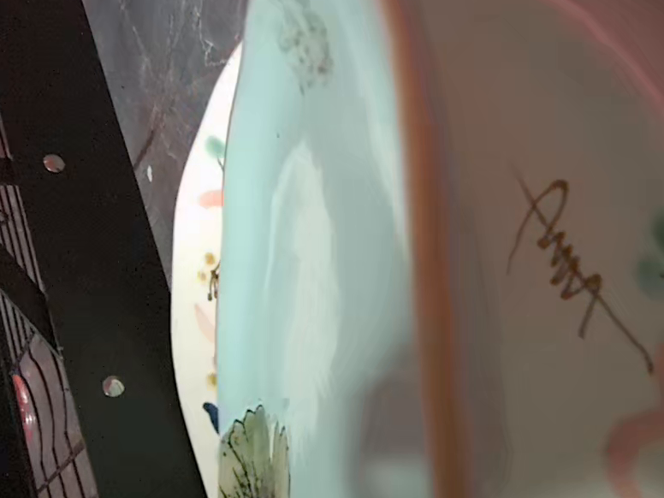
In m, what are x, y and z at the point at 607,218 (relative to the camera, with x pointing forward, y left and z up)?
(0.109, -0.053, 0.005)

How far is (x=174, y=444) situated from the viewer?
22.5cm

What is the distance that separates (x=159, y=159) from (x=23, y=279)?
0.306 ft

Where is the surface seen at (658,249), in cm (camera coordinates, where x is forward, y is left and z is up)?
(10.2, -5.9, 0.0)

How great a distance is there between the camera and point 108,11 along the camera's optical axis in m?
0.330

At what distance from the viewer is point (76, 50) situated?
0.939 feet

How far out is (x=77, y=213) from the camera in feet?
0.810

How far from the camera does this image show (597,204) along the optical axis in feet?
0.362

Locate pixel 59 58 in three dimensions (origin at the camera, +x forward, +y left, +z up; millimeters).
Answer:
(278, 125, 81)

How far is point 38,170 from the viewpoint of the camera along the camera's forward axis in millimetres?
246

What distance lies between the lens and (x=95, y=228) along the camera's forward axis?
249mm

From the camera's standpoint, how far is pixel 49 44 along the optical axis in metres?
0.279

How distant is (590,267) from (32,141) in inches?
8.99

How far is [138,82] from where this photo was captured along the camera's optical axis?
0.310 meters

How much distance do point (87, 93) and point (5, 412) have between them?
281 mm
